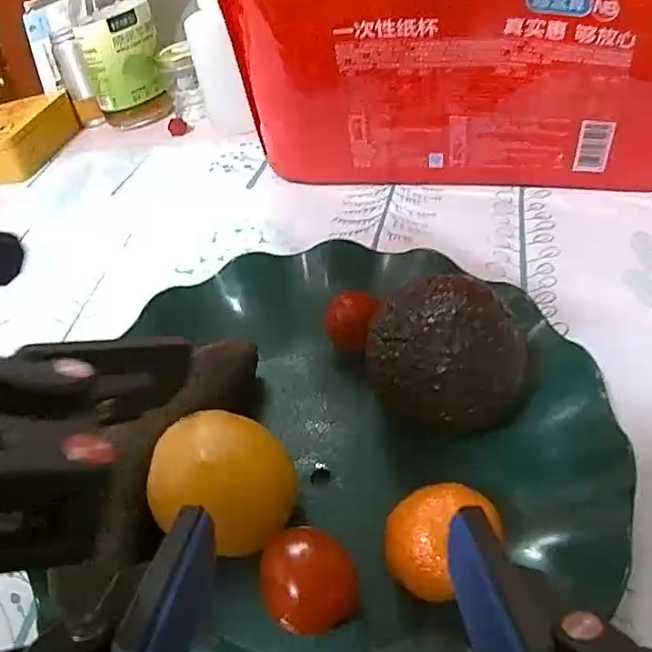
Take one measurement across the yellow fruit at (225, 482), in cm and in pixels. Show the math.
Physical size ~ 5.1 cm
Opposite edges: (154, 451), (290, 511)
Size in the image = sqrt((290 - 154)**2 + (511 - 451)**2) = 149 px
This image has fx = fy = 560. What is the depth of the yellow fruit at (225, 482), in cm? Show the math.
Depth = focal length * physical size / size in the image = 560 * 5.1 / 149 = 19.2 cm
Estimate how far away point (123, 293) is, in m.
0.314
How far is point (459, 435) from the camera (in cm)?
21.8
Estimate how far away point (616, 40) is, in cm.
22.8
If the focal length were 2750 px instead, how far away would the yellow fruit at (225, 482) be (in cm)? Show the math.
Depth = focal length * physical size / size in the image = 2750 * 5.1 / 149 = 94.1 cm
